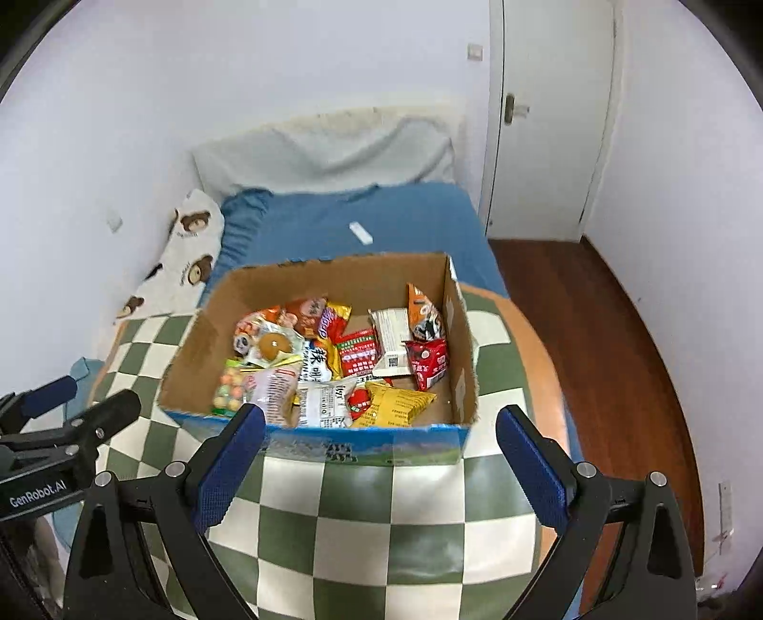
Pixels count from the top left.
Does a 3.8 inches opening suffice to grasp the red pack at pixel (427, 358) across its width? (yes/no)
Yes
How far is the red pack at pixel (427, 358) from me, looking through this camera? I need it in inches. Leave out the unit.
13.0
